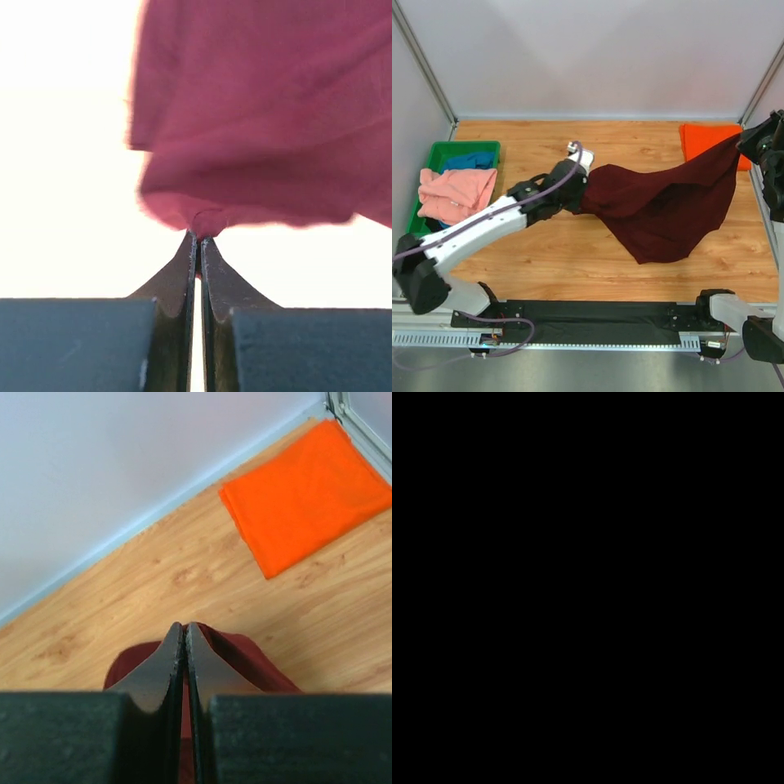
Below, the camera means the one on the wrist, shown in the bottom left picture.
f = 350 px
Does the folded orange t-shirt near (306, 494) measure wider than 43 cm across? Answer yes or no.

No.

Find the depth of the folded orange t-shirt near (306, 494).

It's roughly 23.0 in from the lens.

